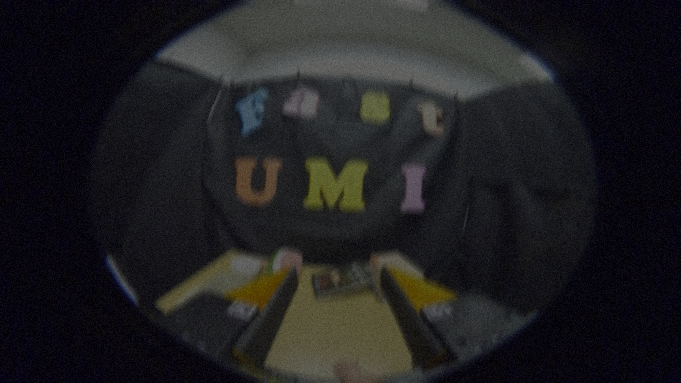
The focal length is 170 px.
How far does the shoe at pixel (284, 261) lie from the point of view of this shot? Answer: Estimated at 0.681 m.
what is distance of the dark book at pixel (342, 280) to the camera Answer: It's 0.643 m away.
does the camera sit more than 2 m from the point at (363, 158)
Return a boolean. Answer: False
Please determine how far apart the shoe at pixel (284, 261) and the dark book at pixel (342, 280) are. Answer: Close to 0.270 m.
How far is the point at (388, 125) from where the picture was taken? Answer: 0.978 m.
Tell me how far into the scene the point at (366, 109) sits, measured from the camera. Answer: Maybe 0.978 m.
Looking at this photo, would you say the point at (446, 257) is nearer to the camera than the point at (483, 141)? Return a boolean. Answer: False
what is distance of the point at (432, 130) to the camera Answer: It's roughly 0.974 m from the lens.
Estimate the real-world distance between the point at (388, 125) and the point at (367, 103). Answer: Straight line: 0.228 m.
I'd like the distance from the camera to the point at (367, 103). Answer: Around 0.977 m.
